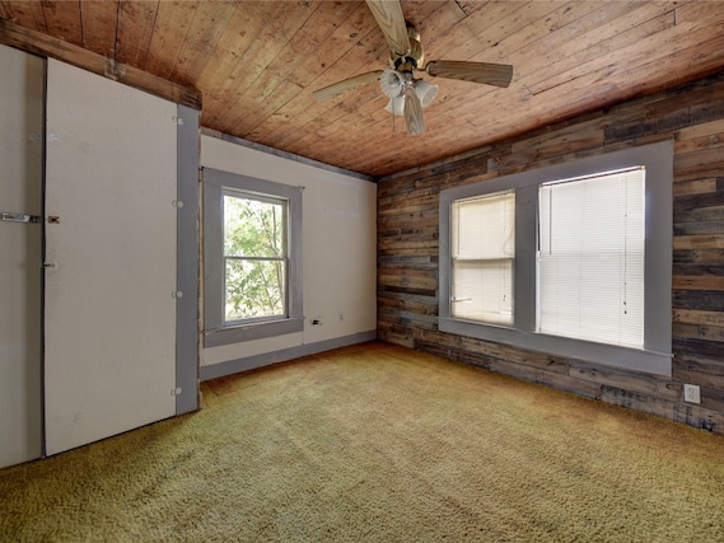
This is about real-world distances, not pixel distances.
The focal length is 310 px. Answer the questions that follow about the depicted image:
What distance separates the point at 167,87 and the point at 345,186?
91.9 inches

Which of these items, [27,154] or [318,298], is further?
[318,298]

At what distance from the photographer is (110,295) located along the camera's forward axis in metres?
2.05

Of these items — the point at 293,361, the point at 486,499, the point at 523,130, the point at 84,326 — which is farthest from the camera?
the point at 293,361

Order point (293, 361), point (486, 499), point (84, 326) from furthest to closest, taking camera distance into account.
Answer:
1. point (293, 361)
2. point (84, 326)
3. point (486, 499)

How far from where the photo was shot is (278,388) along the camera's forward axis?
2882 millimetres

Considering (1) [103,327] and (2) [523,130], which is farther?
(2) [523,130]

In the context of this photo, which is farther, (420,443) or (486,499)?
(420,443)

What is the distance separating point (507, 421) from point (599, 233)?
177cm

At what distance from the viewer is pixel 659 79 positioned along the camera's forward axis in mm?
2167

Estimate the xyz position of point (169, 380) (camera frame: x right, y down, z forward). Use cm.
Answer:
(-143, 82, 232)

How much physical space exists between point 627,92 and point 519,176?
960 millimetres

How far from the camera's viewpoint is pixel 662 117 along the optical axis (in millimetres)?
2311

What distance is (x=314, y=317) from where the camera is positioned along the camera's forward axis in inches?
156

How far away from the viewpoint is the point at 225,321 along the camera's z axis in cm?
325

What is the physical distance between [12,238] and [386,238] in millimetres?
3653

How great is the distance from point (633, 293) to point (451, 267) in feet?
5.56

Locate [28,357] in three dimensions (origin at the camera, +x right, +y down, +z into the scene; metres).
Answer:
(-1.95, 0.51, 1.82)

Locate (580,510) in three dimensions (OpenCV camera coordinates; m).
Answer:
(1.05, 1.15, 1.47)

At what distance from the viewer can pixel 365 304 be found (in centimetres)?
456

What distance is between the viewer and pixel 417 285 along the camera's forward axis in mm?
4108

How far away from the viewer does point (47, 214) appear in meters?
1.85

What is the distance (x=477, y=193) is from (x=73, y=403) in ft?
12.6
